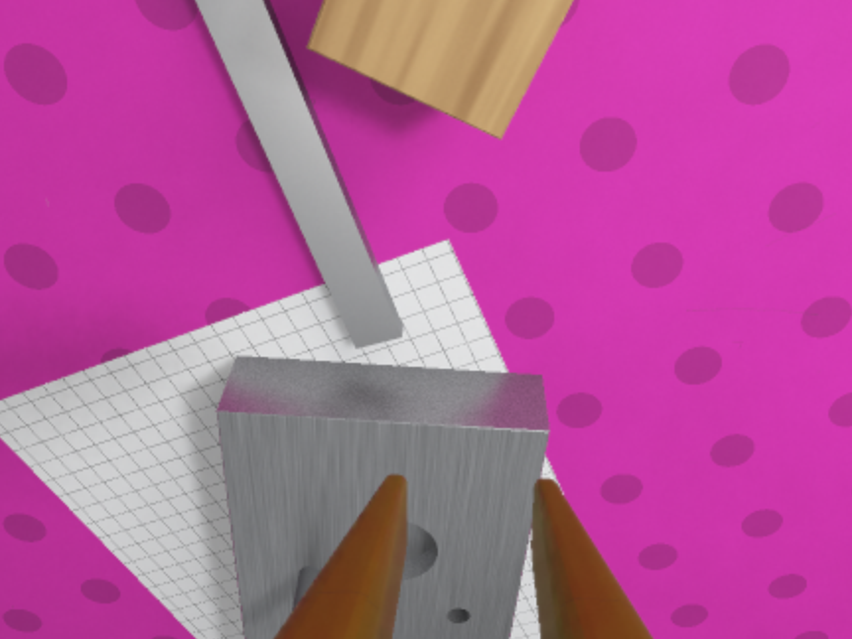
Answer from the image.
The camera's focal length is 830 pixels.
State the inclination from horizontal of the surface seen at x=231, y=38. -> 0°
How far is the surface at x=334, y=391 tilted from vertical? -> 0°
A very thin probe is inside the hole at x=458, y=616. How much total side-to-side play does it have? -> 10mm
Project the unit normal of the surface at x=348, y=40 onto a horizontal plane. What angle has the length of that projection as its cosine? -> 90°
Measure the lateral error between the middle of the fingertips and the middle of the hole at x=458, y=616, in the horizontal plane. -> 200mm
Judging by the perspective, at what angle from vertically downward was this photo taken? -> 33°
